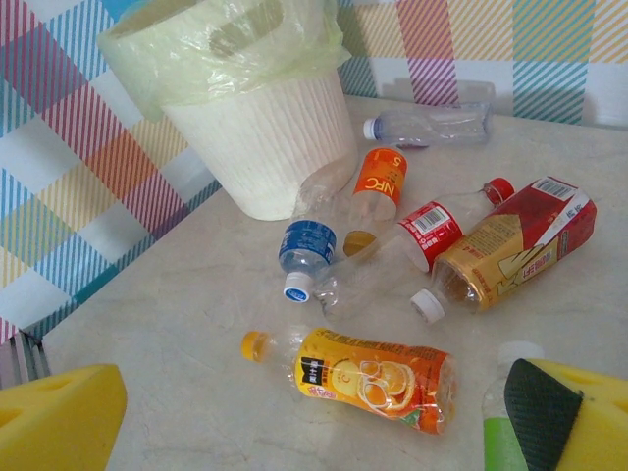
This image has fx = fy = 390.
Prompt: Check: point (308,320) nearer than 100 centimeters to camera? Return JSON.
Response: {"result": true}

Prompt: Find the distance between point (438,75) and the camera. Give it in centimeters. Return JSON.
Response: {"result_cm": 60.6}

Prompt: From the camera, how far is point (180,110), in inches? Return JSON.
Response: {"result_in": 18.0}

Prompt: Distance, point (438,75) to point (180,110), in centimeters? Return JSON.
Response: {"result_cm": 40.2}

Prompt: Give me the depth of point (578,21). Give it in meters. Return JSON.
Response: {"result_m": 0.424}

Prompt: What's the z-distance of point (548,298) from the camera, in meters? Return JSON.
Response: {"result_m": 0.355}

